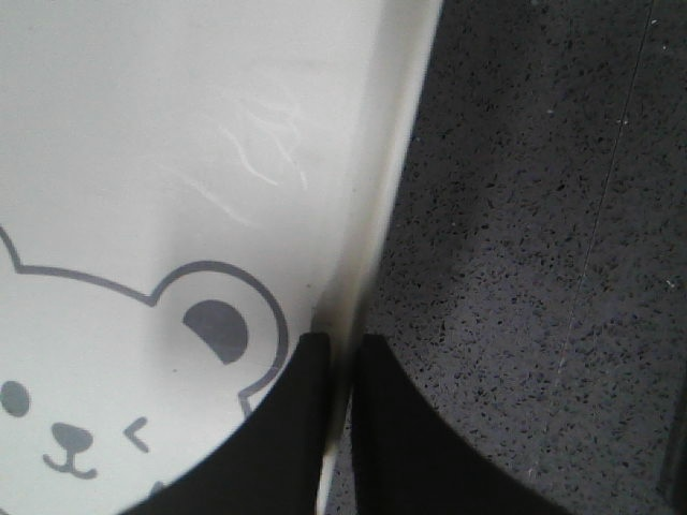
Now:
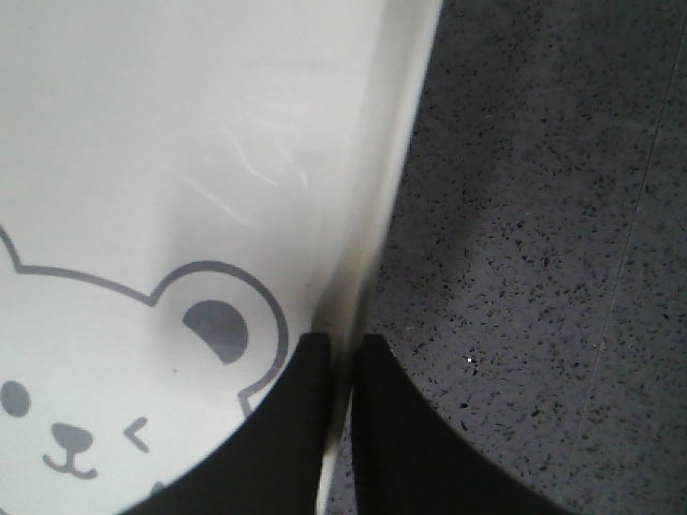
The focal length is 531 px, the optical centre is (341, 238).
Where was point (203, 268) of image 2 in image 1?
moved
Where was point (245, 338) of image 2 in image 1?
moved
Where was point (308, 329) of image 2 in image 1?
moved
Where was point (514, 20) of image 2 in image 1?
out of view
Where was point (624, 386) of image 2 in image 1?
[646, 165]
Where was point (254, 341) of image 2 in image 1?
moved
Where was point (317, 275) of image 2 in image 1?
moved
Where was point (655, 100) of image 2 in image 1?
out of view
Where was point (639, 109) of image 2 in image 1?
out of view
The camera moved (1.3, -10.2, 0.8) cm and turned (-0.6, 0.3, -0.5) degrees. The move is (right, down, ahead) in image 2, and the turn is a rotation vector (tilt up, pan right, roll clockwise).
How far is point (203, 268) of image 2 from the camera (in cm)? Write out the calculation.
Same point in image 1: it moved, so can't triangulate
Depth by eye ~ 13.4 cm
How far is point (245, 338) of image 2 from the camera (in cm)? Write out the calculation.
Same point in image 1: it moved, so can't triangulate
Depth by eye ~ 13.5 cm
